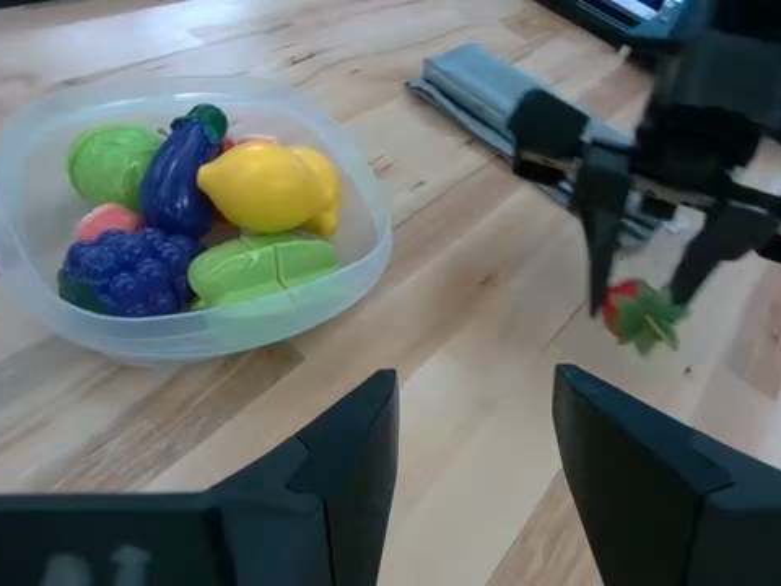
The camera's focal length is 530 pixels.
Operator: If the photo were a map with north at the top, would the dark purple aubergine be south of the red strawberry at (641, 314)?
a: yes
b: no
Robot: b
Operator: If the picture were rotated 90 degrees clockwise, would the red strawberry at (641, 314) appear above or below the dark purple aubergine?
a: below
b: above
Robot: a
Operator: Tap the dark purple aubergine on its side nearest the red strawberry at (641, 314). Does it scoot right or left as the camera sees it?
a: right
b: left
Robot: b
